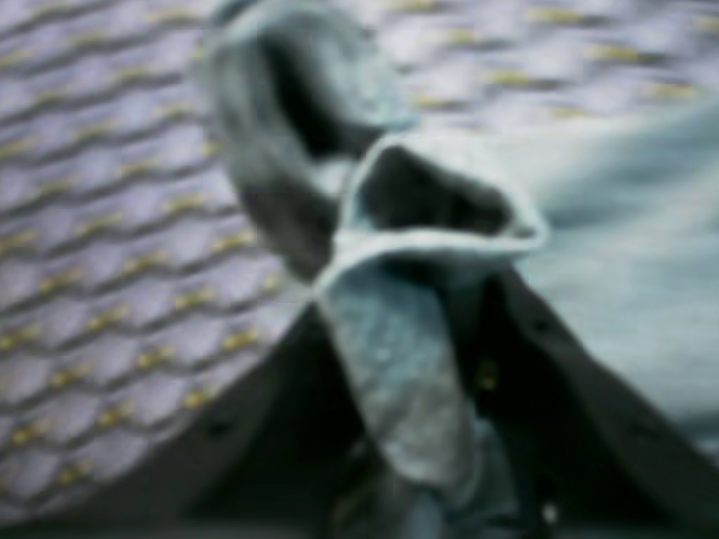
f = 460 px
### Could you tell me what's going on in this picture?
This is a blurry close-up of a pale blue-green piece of fabric with raised folds, with dark gripper fingers around it at the bottom. Behind it is a purplish surface covered in a repeating pattern with yellow flecks.

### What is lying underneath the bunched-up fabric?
A purplish-grey surface with a repeating pattern and small yellow marks is underneath it.

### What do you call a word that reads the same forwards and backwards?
It's called a palindrome, like "level".

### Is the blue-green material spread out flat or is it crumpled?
It is bunched up into raised folds and loops in the middle, with a smoother part stretching off to the right.

### What's the camera depth reading for the cloth near <47, 230>? Reply in plain English.
The cloth near <47, 230> has a depth from the camera of 22.6cm.

